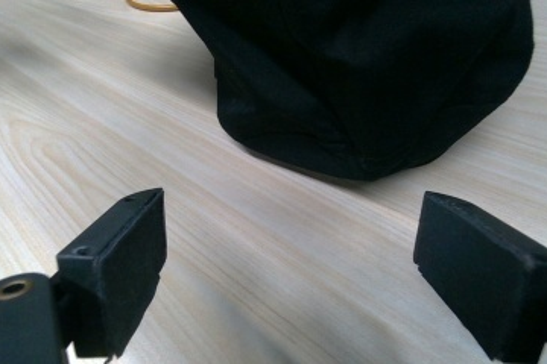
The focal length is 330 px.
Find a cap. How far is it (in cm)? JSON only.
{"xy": [369, 75], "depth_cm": 11.7}
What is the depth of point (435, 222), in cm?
8.7
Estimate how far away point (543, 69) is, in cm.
20.5
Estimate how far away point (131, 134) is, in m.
0.214
